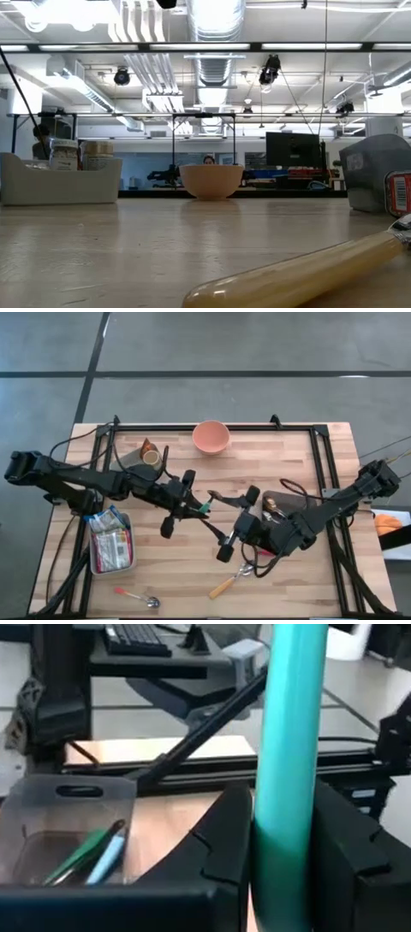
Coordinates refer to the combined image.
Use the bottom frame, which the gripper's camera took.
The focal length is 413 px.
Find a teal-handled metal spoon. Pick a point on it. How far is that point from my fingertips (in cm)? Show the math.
Where the fingertips would meet: at (268, 796), depth ≈ 11.0 cm
Teal-handled metal spoon: at (293, 694), depth ≈ 7.7 cm
Ahead = object depth - fingertip depth = 7.7 - 11.0 = -3.3 cm
Right of the fingertips ≈ 0.2 cm
Down from the fingertips ≈ -2.5 cm
Straight-line distance = sqrt(ahead^2 + right^2 + down^2) = sqrt((-3.3)^2 + 0.2^2 + (-2.5)^2) = 4.1 cm
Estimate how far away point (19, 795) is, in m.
0.51
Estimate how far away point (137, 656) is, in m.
1.03
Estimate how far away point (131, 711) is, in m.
2.75
